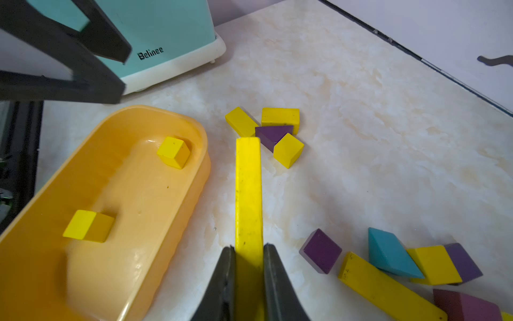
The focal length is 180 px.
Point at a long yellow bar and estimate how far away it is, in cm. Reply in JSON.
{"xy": [250, 298], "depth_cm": 8.2}
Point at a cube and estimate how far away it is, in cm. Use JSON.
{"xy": [319, 251], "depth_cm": 18.7}
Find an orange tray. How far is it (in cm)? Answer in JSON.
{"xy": [68, 279], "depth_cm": 21.4}
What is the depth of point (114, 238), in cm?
23.1
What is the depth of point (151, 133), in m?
0.290
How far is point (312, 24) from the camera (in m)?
0.436
